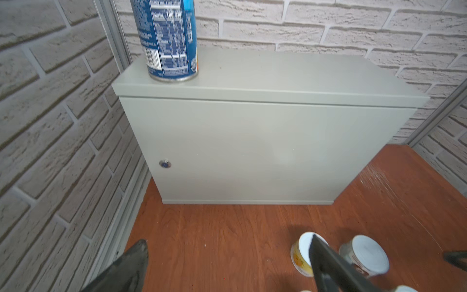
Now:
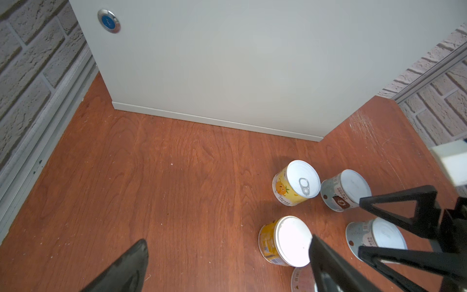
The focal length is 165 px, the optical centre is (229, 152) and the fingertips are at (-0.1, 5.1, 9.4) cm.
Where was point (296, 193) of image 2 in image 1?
[310, 266]
